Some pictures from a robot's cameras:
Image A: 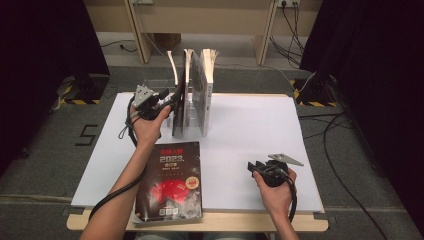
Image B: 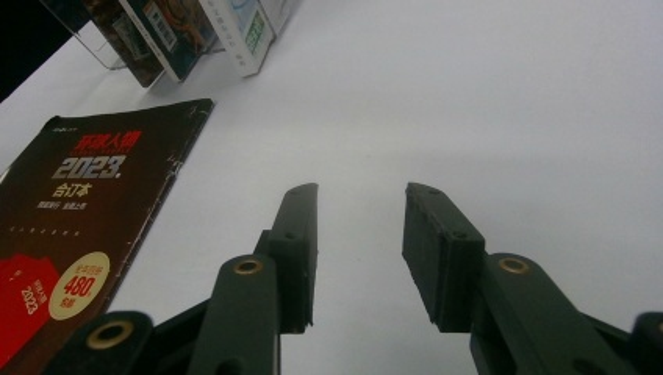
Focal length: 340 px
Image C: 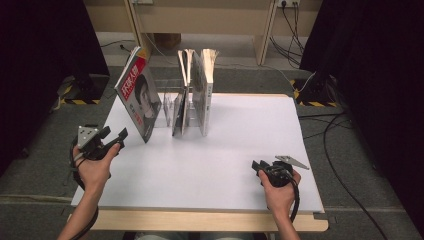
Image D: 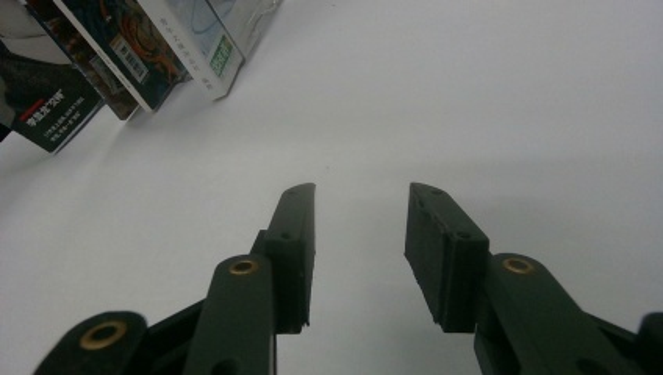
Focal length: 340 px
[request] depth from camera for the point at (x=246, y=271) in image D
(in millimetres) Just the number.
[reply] 71
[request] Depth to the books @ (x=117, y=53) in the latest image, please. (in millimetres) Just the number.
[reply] 288
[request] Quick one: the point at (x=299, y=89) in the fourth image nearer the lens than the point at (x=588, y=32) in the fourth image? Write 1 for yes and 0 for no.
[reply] 0
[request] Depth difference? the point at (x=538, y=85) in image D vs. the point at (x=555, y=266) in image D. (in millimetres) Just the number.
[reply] 53
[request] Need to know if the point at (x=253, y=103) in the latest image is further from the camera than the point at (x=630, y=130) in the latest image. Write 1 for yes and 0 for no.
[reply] 1
